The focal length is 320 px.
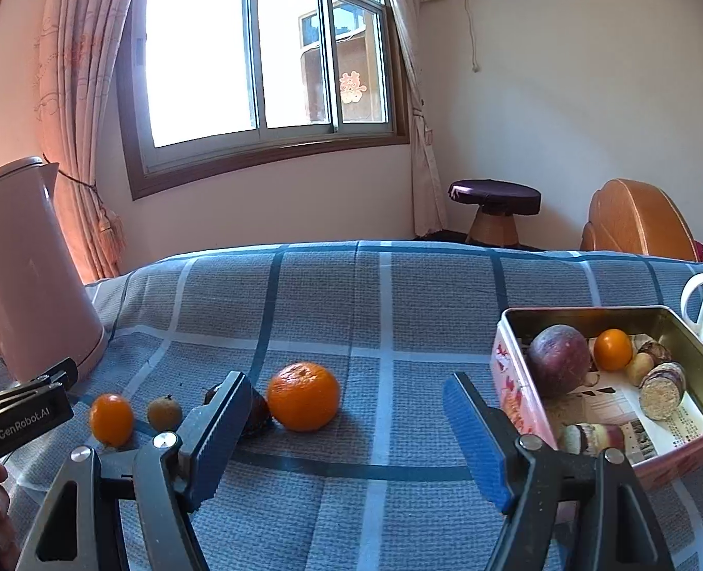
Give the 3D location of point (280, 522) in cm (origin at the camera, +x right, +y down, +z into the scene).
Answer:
(-3.7, 12.5, 13.1)

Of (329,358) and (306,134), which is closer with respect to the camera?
(329,358)

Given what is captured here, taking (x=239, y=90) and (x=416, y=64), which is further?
(x=416, y=64)

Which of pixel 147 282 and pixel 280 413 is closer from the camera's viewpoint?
pixel 280 413

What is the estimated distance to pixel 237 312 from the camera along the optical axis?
0.282 meters

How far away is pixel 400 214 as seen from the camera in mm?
2201

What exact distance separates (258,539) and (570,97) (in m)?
2.545

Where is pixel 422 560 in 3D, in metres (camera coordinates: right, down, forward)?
(0.035, 0.132, 0.107)

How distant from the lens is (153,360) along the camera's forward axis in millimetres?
248

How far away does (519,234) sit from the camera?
2205 millimetres

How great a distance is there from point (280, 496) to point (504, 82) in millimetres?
2541

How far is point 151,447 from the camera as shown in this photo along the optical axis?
0.207 ft

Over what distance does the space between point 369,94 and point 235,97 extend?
1046 mm

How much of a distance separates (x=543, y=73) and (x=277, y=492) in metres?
2.553

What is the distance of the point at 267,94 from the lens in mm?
1252

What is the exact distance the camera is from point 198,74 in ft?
3.138

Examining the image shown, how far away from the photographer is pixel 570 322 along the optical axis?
217 millimetres

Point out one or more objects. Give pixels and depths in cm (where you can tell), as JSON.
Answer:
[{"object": "pink tin", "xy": [509, 392], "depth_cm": 18.0}, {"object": "dark brown fruit", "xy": [258, 415]}, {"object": "small yellow-brown fruit", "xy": [164, 413], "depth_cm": 17.8}]
